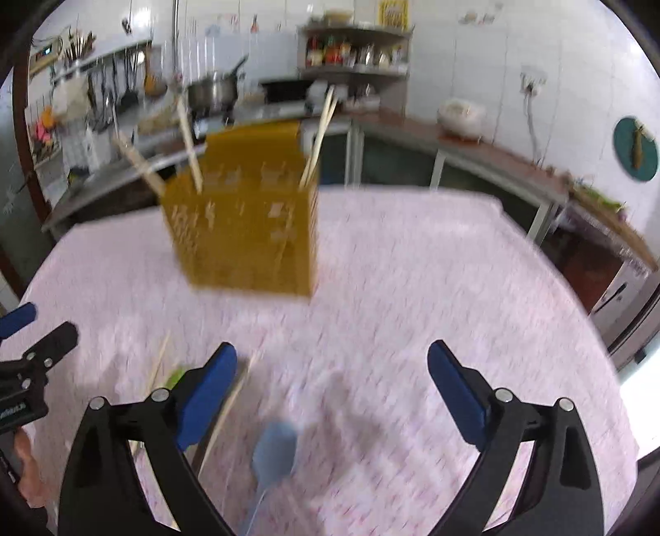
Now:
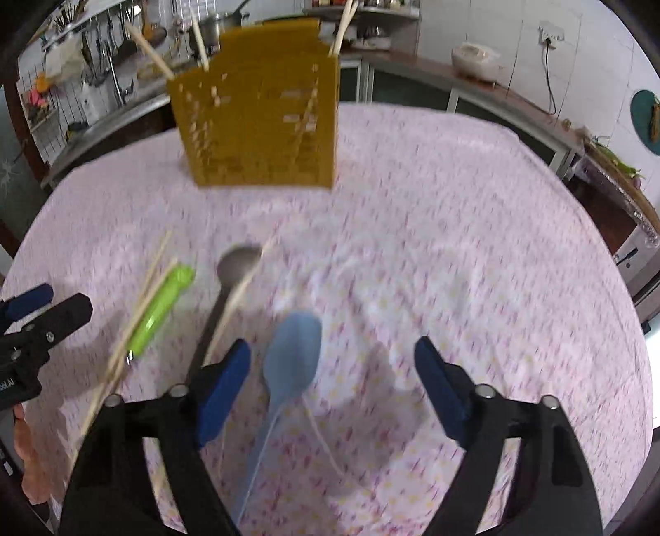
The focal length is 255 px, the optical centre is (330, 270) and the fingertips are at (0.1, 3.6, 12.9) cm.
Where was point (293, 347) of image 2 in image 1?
[275, 445]
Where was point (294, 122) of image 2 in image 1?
[274, 242]
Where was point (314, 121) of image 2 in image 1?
[293, 244]
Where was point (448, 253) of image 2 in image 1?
[411, 363]
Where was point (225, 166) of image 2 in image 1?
[215, 272]
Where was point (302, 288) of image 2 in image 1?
[282, 398]
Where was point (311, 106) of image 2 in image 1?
[289, 231]
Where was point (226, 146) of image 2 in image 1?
[216, 256]
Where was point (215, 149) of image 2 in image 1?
[205, 257]
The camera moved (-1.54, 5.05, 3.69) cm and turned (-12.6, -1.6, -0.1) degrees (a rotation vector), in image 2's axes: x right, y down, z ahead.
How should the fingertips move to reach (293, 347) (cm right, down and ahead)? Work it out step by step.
Match in image 1: (275, 445)
Lens distortion: too large to triangulate
Estimated depth ≈ 14.7 cm
Right of the camera ≈ -2.2 cm
Down from the camera ≈ 4.6 cm
Offset = (right, down, depth) - fingertips = (-2.2, 4.6, 14.7) - (0.1, 3.6, 12.9) = (-2.3, 1.0, 1.8) cm
Between the fingers? maybe
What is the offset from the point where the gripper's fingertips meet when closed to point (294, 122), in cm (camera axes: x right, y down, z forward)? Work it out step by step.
Match in image 1: (274, 242)
Lens distortion: too large to triangulate
Estimated depth ≈ 18.5 cm
Right of the camera ≈ -3.0 cm
Down from the camera ≈ -12.4 cm
Offset = (right, down, depth) - fingertips = (-3.0, -12.4, 18.5) - (0.1, 3.6, 12.9) = (-3.1, -16.0, 5.6) cm
Between the fingers? no
